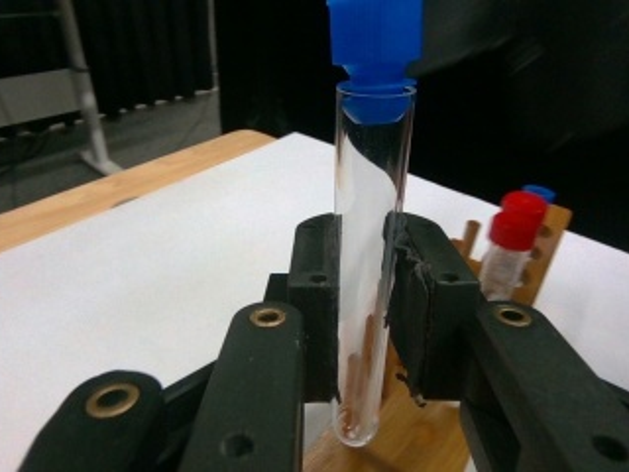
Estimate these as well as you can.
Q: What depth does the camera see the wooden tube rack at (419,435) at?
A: around 15.4 cm
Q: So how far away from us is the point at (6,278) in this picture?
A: around 32.8 cm
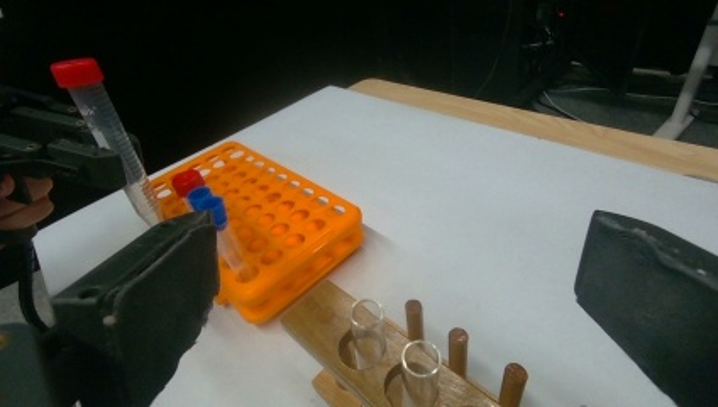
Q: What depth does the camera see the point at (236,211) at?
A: around 34.5 cm
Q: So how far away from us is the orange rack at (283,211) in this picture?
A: around 34.0 cm
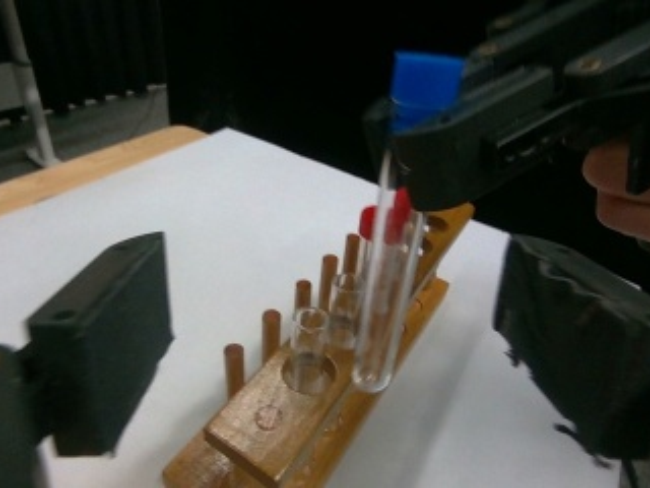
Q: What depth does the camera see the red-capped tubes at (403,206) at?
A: around 12.4 cm
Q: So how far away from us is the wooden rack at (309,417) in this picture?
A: around 17.0 cm
